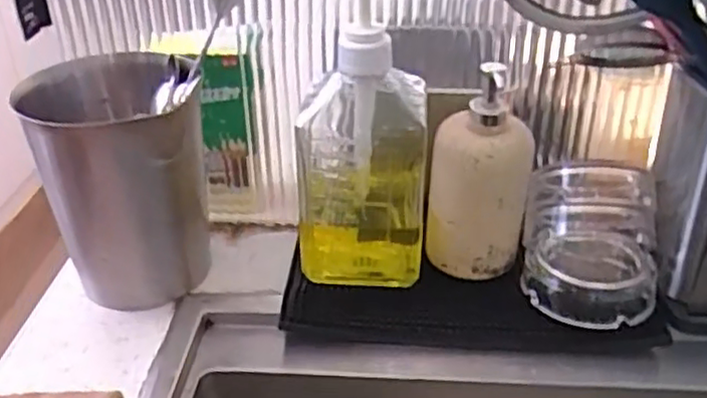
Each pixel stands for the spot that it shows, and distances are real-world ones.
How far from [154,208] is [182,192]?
24mm

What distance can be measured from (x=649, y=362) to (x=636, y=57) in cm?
24.1

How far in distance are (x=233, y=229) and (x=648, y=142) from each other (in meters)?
0.389

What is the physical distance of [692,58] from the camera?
1.727ft

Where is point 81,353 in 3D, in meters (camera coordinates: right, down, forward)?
(-0.211, 0.120, 0.538)

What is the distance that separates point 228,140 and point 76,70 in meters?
0.146

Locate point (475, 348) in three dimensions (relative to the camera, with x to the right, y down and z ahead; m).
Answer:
(0.095, 0.117, 0.547)

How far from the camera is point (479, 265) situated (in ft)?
1.910

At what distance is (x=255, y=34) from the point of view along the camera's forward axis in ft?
2.025

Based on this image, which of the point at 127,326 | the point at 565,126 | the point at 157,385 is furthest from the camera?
the point at 565,126

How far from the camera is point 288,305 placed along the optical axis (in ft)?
1.836

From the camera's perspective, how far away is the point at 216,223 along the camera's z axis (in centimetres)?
67.4

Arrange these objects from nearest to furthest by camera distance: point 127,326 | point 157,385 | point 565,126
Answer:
1. point 157,385
2. point 127,326
3. point 565,126

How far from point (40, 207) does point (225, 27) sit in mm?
1473

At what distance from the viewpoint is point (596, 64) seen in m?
0.570

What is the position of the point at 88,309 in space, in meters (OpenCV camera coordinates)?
(-0.222, 0.092, 0.580)

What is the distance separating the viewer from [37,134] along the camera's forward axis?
0.486 m

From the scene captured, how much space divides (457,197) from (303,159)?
127 millimetres

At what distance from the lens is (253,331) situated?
0.568 meters

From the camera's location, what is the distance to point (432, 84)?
0.610 meters

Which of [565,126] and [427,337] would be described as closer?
[427,337]

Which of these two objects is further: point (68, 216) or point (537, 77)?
point (537, 77)
